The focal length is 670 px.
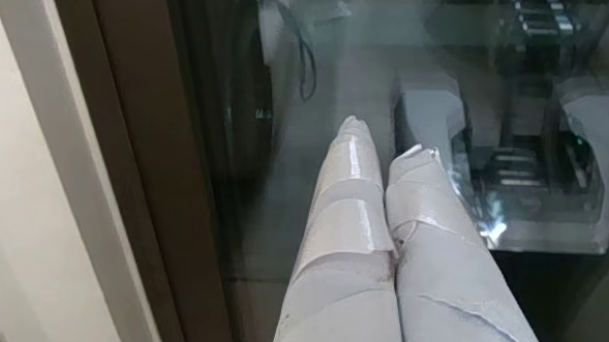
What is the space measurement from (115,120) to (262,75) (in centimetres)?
15.0

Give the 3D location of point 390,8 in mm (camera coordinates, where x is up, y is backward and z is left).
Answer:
(149, -636, -80)

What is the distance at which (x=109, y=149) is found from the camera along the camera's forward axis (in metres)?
0.684

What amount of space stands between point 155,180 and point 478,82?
1.150ft

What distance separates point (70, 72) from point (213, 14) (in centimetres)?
14.0

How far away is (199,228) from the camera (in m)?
0.773

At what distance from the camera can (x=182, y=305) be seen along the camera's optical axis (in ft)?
2.791

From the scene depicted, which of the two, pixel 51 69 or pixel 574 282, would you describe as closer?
pixel 51 69

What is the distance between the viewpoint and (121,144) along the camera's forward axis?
0.684 meters

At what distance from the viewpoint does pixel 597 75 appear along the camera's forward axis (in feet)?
2.198

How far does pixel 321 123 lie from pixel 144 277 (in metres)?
0.288

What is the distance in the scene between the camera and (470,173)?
2.438ft

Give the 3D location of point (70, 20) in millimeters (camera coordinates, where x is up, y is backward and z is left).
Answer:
(129, -600, 202)

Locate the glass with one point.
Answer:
(592, 52)

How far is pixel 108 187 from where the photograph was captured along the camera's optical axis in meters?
0.706

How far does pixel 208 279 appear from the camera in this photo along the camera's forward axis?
0.823 m
